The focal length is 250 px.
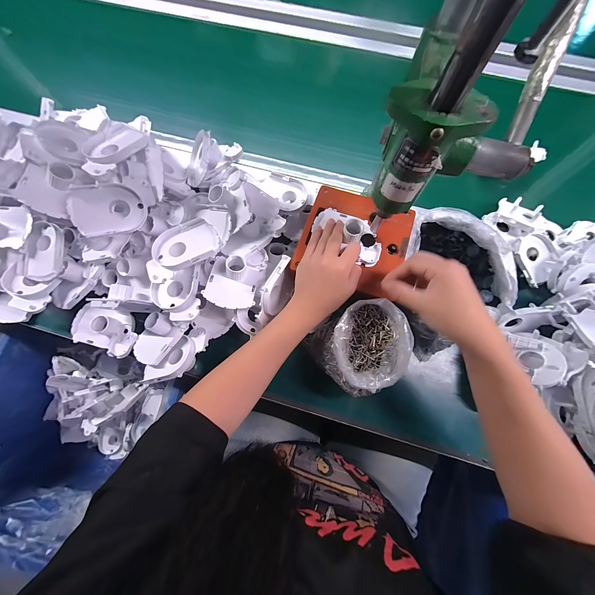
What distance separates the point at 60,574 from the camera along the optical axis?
0.17m

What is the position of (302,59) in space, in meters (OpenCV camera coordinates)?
(0.028, -1.357, 1.425)

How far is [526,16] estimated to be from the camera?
223 mm

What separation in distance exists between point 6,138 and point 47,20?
1043 mm

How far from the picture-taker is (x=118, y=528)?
190 millimetres

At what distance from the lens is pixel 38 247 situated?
372mm

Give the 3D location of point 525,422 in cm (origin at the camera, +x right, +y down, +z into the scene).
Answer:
(20.9, 11.4, 22.9)

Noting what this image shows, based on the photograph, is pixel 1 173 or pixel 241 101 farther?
pixel 241 101

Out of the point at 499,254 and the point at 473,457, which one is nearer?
the point at 473,457

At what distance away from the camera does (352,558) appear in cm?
21.2

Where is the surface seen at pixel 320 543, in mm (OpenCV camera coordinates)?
(21, 218, 222)

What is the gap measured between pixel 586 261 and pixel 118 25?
71.74 inches

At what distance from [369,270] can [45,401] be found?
2.707ft

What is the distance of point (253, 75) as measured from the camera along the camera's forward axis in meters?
1.52

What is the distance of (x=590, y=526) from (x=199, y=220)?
0.52m

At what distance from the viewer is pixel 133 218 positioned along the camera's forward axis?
1.136 feet

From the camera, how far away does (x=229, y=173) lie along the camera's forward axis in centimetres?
37.8

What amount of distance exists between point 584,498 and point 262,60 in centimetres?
206.4

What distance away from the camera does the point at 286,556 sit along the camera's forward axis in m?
0.20

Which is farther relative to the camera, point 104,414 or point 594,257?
point 104,414

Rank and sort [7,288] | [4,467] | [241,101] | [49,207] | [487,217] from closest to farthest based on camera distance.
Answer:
[49,207] < [7,288] < [487,217] < [4,467] < [241,101]

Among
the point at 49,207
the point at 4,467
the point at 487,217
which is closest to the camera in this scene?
the point at 49,207

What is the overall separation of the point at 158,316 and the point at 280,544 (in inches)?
11.54
